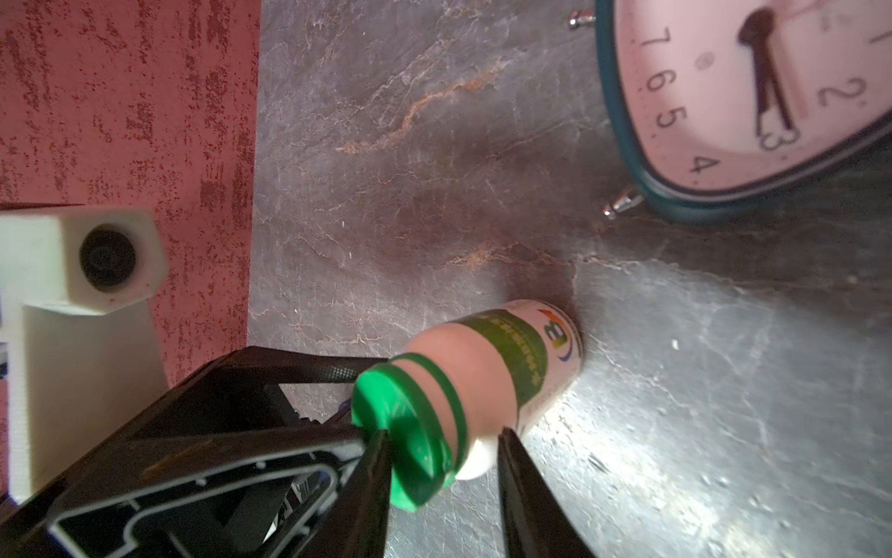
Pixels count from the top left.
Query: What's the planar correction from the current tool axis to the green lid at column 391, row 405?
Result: Left: 0.013m; up: 0.014m
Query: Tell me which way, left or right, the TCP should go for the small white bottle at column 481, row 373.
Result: Right
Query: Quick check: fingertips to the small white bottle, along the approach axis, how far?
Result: About 0.015m
